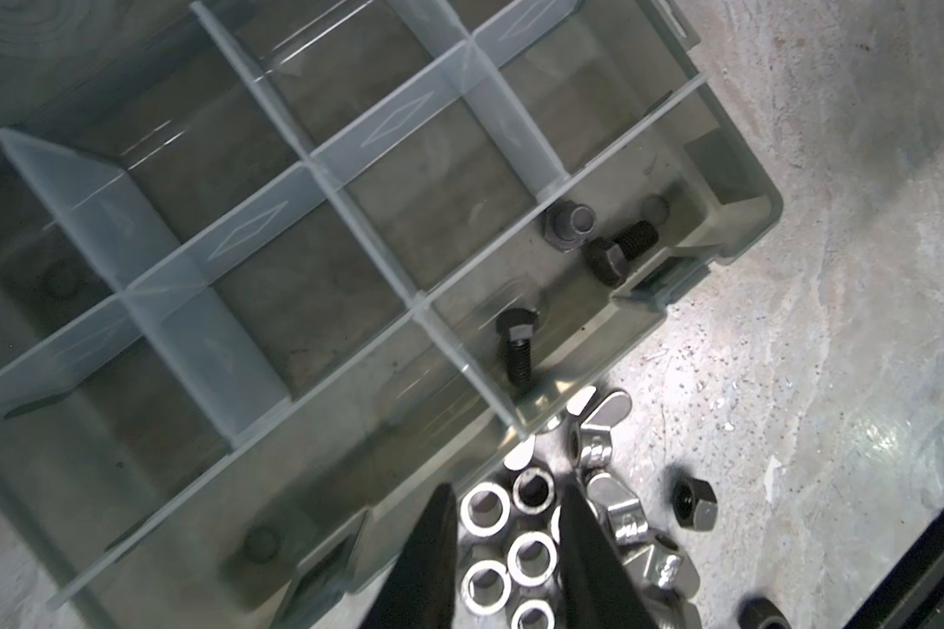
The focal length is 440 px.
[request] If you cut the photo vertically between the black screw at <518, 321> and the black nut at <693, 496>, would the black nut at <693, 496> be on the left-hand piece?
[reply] no
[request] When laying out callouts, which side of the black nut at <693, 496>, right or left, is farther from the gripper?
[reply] right
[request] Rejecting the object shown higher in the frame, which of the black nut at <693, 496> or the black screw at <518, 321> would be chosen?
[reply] the black nut
